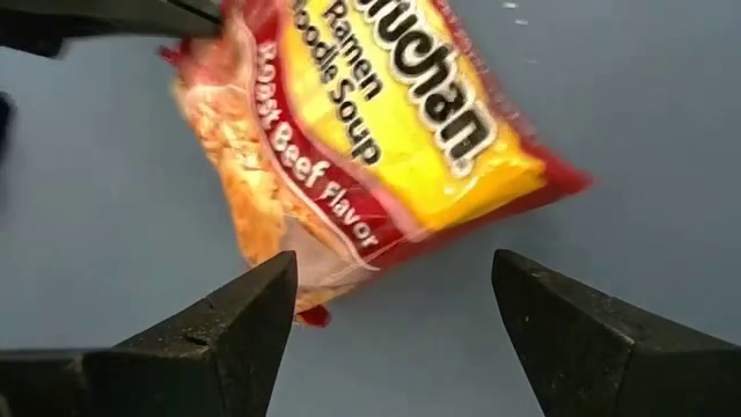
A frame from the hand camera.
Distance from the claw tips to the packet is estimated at 1.6 inches.
